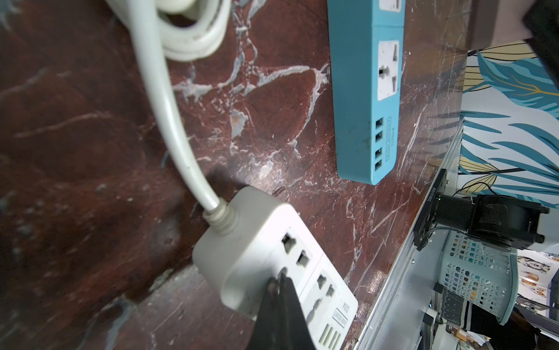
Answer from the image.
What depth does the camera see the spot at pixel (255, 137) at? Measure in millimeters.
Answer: About 111 mm.
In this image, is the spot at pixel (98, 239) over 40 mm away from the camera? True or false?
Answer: True.
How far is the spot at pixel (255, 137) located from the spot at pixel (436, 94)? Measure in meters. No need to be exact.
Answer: About 0.40 m.
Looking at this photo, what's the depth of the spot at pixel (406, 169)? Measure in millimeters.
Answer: About 309 mm.
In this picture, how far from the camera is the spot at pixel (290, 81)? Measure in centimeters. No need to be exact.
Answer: About 12 cm.
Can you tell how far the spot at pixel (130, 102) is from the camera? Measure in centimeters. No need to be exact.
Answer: About 7 cm.
